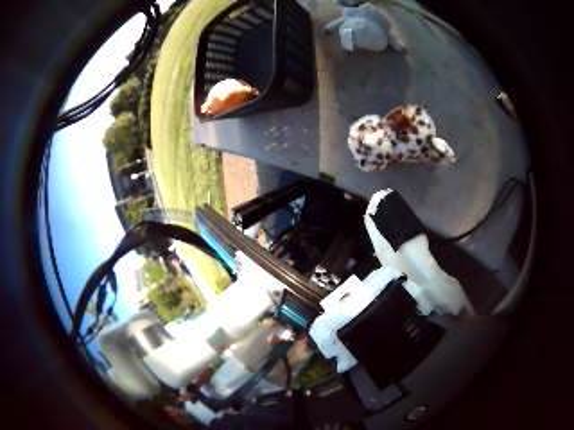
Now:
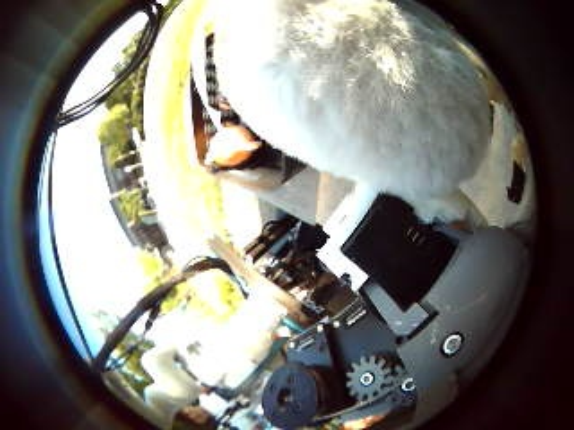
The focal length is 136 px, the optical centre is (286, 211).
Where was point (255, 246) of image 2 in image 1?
[248, 206]
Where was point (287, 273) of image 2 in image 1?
[289, 255]
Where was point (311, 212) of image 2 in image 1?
[313, 162]
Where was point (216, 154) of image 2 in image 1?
[212, 98]
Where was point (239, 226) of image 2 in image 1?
hidden
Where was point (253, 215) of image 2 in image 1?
hidden
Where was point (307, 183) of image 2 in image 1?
[309, 125]
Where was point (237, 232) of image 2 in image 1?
hidden
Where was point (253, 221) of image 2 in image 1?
hidden
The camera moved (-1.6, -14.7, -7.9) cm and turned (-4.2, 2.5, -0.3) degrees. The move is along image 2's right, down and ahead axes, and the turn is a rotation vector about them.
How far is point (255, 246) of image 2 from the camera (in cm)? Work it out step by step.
Match in image 1: (248, 206)
Lens distortion: small
Corrected for the turn = (248, 206) rotated by (4.2, -2.5, 0.3) degrees = (241, 196)
Shift in y = 196 - 246 = -50 px
Pixels from centre = 196 - 211 = -15 px
Depth = (focal length × move down - pixels from centre × move ahead) / shift = (136 × (-14.7) - (-15) × (-7.9)) / (-50) = (-1999.2 - 118.5) / (-50) = -2117.7 / (-50) = 42.4 cm
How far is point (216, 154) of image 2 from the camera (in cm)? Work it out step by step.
Match in image 1: (212, 98)
Lens distortion: too large to triangulate
Depth by eye ≈ 29.1 cm
